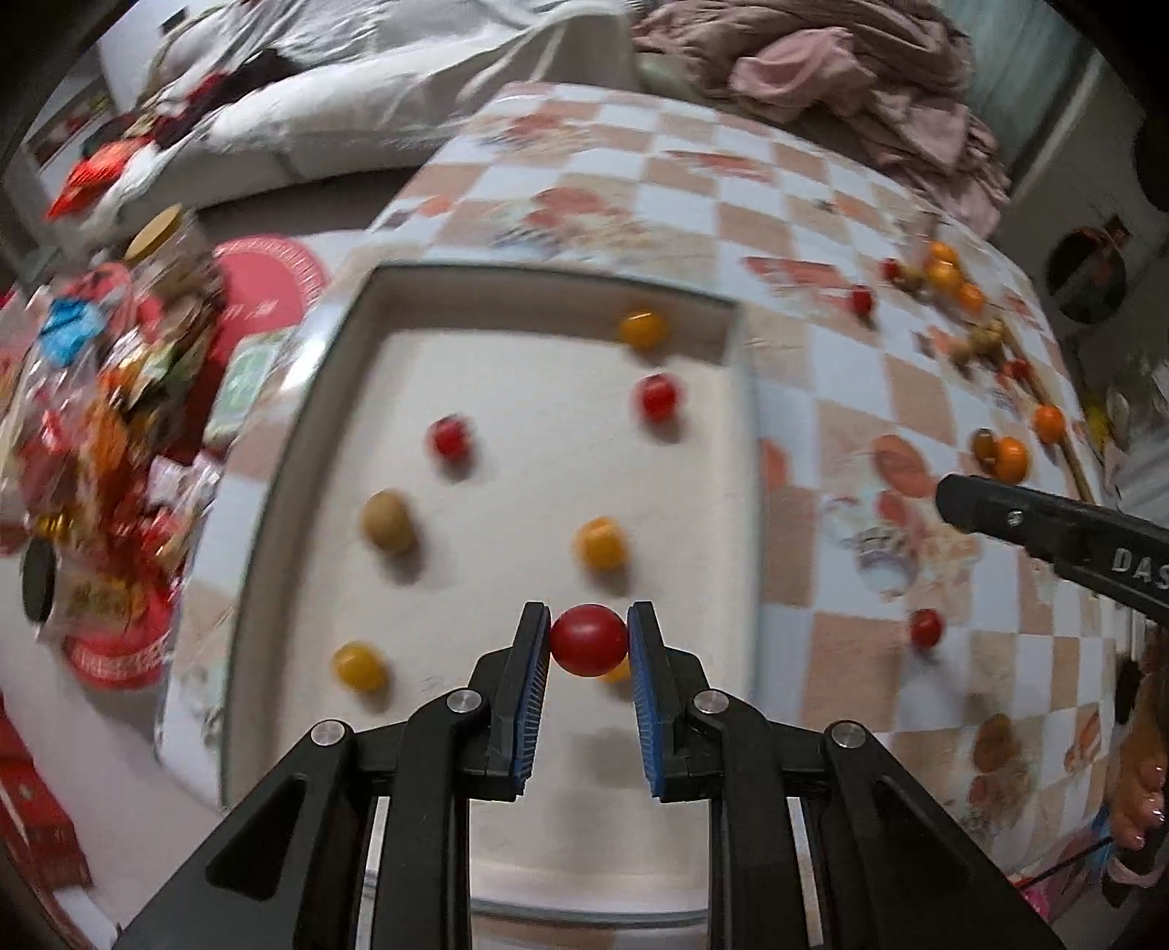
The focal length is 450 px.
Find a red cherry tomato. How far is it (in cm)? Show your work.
Location: (590, 638)
Edge pixels: (588, 604), (588, 677)
Size in pixels = 677 - 604 = 73 px
Actual size: about 2.0 cm
Depth = focal length * actual size / size in pixels = 450 * 2.0 / 73 = 12.3 cm
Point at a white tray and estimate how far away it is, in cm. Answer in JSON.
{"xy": [521, 351], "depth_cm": 23.4}
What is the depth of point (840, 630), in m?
0.197
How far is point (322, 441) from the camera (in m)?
0.200
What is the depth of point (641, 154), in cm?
33.0
